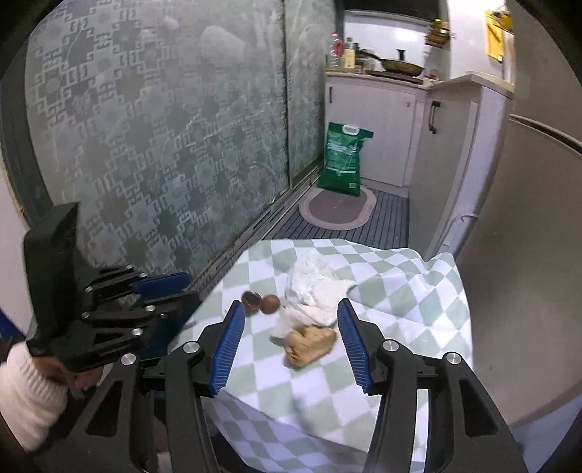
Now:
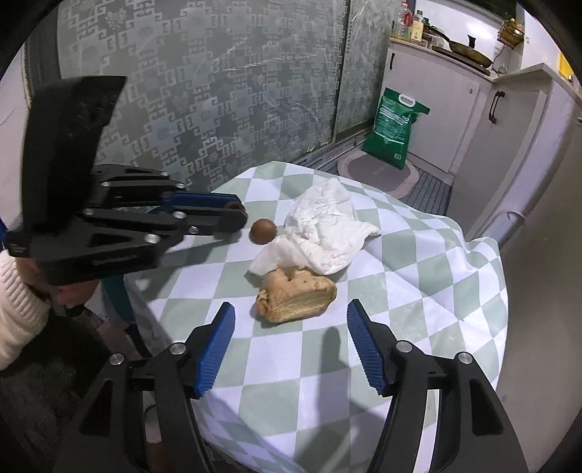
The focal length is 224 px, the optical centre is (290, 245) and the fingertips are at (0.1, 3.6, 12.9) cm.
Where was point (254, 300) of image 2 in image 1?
[283, 355]
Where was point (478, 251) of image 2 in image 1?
[435, 270]
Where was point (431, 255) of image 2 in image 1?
[397, 288]
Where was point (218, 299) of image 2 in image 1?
[258, 361]
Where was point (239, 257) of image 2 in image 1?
[260, 327]
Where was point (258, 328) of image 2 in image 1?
[293, 372]
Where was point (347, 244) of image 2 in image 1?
[335, 300]
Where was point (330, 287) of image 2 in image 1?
[333, 333]
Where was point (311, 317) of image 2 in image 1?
[325, 355]
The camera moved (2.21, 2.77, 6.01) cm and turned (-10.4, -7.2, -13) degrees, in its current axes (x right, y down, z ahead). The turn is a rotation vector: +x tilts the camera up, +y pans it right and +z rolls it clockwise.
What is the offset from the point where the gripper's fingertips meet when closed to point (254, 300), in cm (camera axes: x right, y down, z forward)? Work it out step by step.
Match in image 1: (283, 355)
Lens distortion: small
Without the rotation = (283, 355) rotated by (10.4, 7.2, 13) degrees = (292, 307)
Shift in x = 292 - 254 = 38 px
Pixels from centre = 292 - 290 = 2 px
Depth = (focal length · move right - pixels from centre · move ahead) / shift = (224 · 2.21 - 2 · 6.01) / 38 = (495.04 - 12.02) / 38 = 483.02 / 38 = 12.7 cm
Right of the camera = (x - centre x) · depth / focal length = (254 - 290) · 12.7 / 224 = -2.0 cm
Down from the camera = (y - centre y) · depth / focal length = (300 - 245) · 12.7 / 224 = 3.1 cm
Offset = (right, down, depth) - fingertips = (-2.0, 3.1, 12.7) - (0.1, 3.6, 12.9) = (-2.1, -0.5, -0.2) cm
Would the fingertips close on that exact spot? maybe
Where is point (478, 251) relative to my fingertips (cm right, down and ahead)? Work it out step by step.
Match in image 1: (435, 270)
Lens distortion: too large to triangulate
Depth ≈ 16.0 cm
Right of the camera ≈ 18.4 cm
Down from the camera ≈ 0.6 cm
Offset = (right, down, depth) - fingertips = (18.4, 0.6, 16.0) - (0.1, 3.6, 12.9) = (18.3, -3.0, 3.1) cm
Would the fingertips close on that exact spot? no
